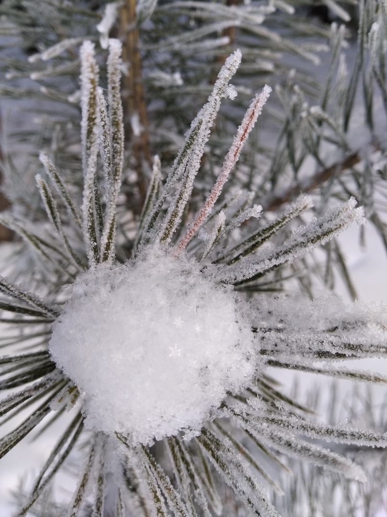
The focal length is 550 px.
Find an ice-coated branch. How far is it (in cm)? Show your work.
Location: (89, 146)
Opposite edges: (87, 40), (90, 264)
Apparent size = √((90 - 87)² + (264 - 40)²) = 224 px
Real size ≈ 4.3 cm
Depth = focal length × real size / apparent size = 550 × 4.3 / 224 = 10.6 cm
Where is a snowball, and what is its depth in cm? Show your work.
Location: (153, 346)
Opposite edges: (52, 336), (256, 354)
Apparent size = √((256 - 52)² + (354 - 336)²) = 205 px
Real size ≈ 4.5 cm
Depth = focal length × real size / apparent size = 550 × 4.5 / 205 = 12.1 cm
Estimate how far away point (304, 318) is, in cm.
12.6
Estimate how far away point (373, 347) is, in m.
0.115
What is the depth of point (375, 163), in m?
0.172
